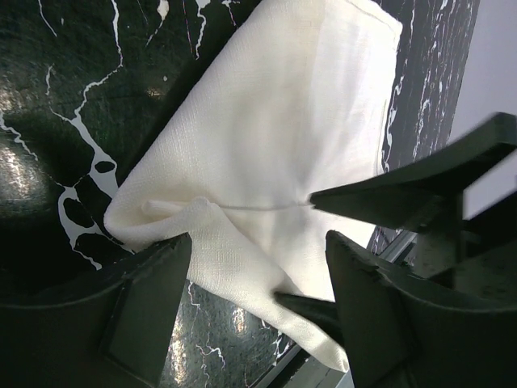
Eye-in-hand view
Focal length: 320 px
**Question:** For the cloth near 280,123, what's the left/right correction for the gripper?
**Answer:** Right by 1.4 centimetres

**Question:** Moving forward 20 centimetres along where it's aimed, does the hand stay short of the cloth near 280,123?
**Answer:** No

